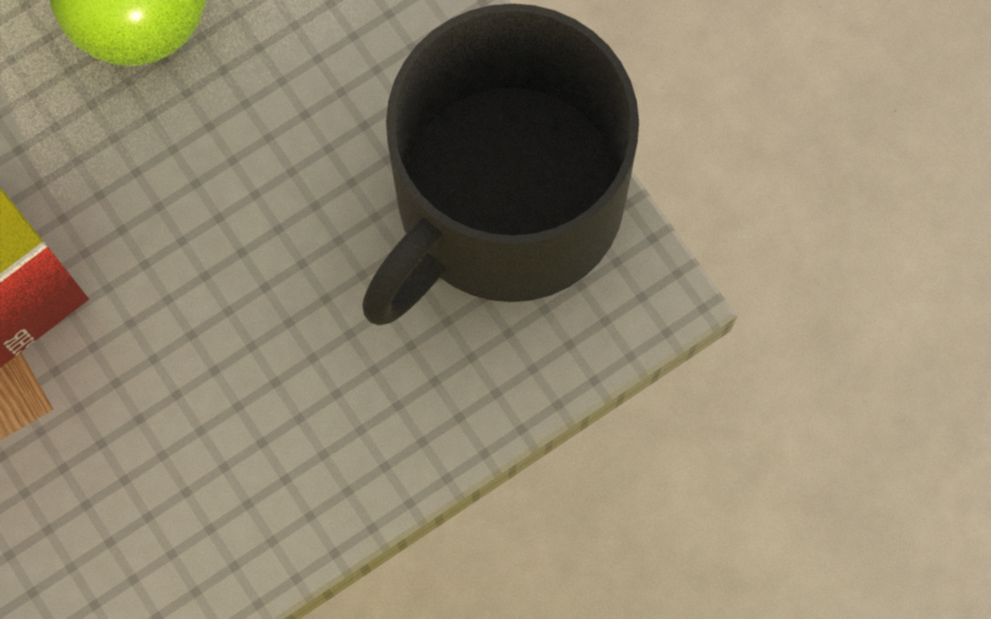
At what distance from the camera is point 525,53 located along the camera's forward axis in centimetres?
77.7

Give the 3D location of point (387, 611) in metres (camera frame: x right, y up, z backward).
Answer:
(-0.077, -0.216, -1.483)

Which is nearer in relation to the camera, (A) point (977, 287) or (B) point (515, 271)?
(B) point (515, 271)

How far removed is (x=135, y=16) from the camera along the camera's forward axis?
0.774 meters

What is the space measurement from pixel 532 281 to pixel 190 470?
14.7 cm

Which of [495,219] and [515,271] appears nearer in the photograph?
[515,271]

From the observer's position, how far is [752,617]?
148.1cm

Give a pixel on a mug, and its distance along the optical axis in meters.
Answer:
(505, 158), 0.807 meters

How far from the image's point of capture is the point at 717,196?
5.107ft

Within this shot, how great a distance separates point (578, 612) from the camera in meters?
1.483

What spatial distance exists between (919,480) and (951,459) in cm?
2.8

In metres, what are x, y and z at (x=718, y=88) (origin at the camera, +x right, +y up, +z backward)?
(0.169, 0.168, -1.577)

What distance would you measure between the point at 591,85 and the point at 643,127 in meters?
0.801

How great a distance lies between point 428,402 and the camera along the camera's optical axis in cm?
78.8

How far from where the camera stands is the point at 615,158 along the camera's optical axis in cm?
80.0

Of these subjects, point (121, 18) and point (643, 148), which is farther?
point (643, 148)

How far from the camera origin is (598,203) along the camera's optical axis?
2.362ft

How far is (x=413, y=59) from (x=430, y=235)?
6.3 centimetres
